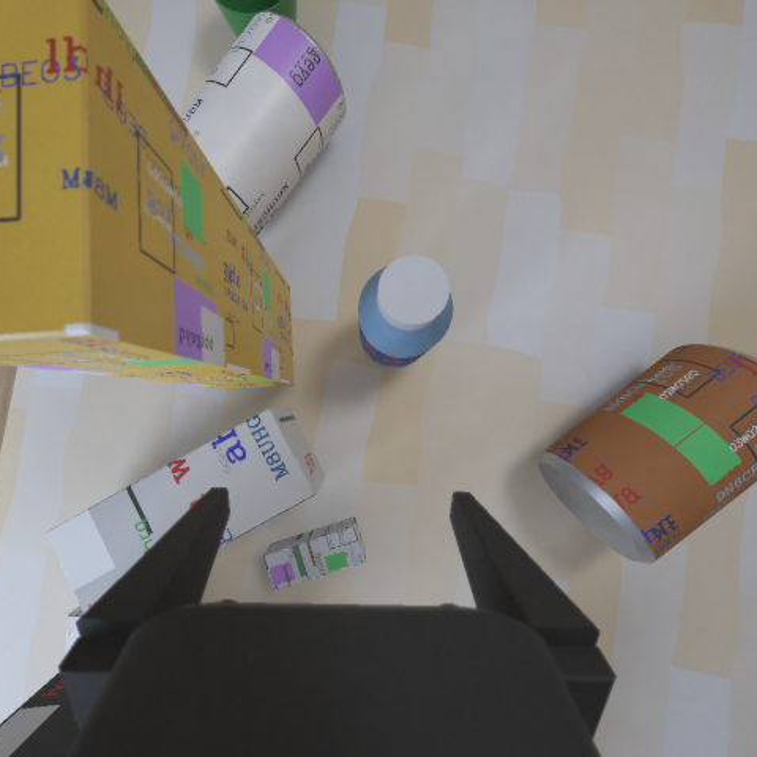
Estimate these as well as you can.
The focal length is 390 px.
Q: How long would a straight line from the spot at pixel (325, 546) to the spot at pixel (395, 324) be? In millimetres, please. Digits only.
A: 151
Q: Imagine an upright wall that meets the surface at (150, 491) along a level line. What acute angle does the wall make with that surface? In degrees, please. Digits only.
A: 90
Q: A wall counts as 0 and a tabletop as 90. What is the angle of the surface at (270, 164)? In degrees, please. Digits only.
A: 31
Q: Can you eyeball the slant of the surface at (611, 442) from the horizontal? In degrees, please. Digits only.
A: 54
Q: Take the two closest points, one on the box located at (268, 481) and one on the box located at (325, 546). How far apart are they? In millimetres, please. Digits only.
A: 22
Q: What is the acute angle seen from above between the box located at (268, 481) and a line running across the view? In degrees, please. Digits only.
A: 29
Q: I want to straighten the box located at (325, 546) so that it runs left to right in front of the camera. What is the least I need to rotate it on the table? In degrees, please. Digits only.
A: 19
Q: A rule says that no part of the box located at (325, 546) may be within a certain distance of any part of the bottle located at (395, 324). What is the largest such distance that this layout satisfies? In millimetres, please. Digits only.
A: 104
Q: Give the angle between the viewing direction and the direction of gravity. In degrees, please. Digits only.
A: 4
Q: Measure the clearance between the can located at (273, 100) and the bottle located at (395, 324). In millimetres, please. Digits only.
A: 84
